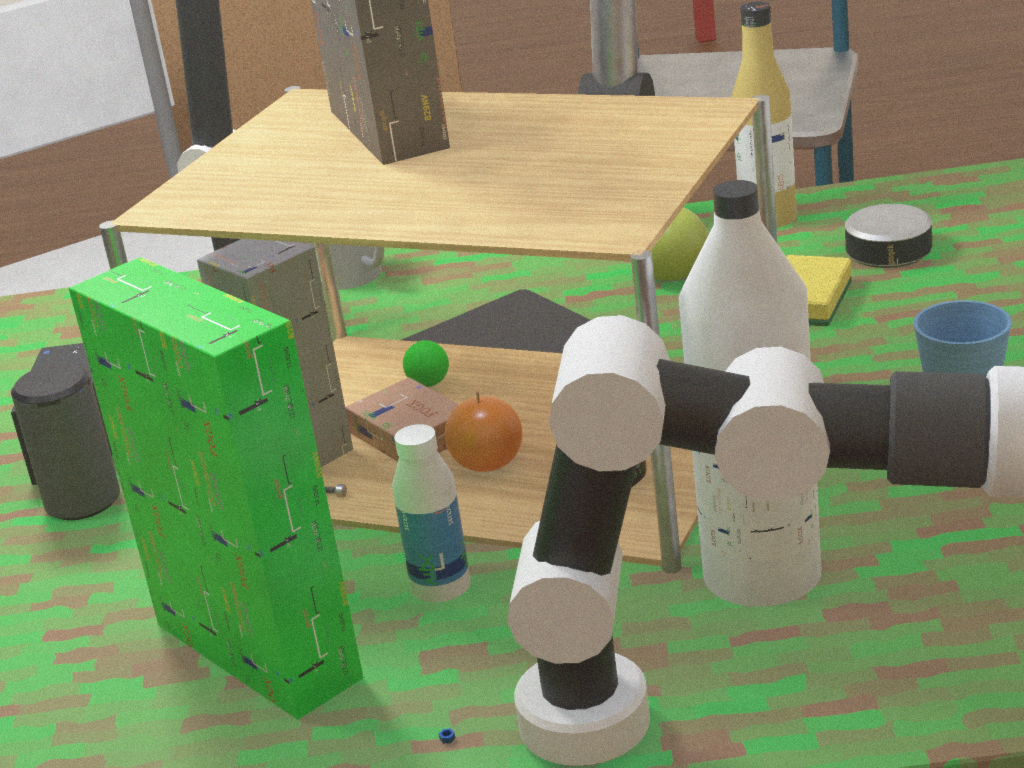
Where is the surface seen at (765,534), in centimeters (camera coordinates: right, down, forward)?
(18.1, 10.7, 128.4)

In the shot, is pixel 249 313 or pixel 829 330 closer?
pixel 249 313

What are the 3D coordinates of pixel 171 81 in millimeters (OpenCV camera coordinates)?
(-580, -515, 3070)

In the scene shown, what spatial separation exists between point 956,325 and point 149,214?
0.678 meters

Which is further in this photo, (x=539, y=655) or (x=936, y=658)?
(x=936, y=658)

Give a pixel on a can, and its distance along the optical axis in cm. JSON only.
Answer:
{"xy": [888, 235], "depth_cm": 175.9}

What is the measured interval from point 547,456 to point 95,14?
1500 mm

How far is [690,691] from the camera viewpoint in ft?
4.063

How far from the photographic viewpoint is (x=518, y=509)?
1460mm

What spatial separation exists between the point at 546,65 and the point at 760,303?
11.992 ft

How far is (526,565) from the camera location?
3.761ft

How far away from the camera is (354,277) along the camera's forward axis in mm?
1886

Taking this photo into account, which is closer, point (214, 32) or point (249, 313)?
point (249, 313)

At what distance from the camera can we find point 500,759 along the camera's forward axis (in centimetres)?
120.1

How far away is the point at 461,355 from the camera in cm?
171.2

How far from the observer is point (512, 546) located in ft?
4.666

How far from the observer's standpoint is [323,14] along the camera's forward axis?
151.1 cm

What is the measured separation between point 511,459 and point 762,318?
14.25 inches
